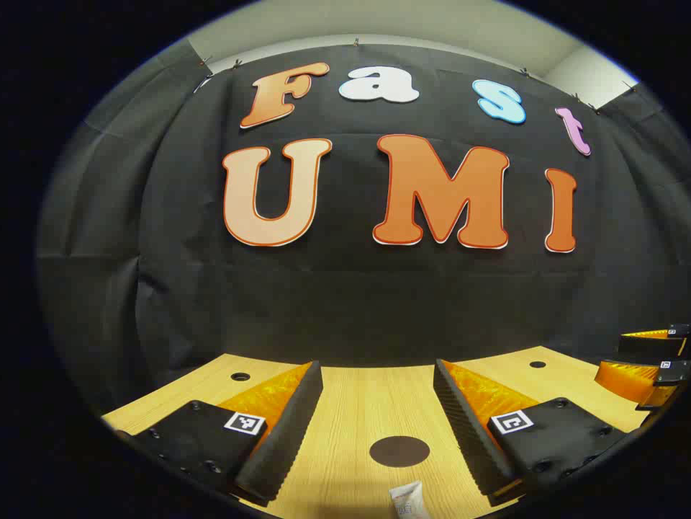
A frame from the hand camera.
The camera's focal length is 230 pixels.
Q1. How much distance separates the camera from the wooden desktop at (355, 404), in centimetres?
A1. 36.0 centimetres.

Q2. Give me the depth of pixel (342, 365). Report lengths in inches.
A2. 20.8 inches.

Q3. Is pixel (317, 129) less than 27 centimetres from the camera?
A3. No.

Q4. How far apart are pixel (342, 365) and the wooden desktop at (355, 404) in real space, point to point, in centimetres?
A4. 17.0 centimetres.

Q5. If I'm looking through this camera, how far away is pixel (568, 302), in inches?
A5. 17.1 inches.

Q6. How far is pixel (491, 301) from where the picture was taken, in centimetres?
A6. 48.4 centimetres.

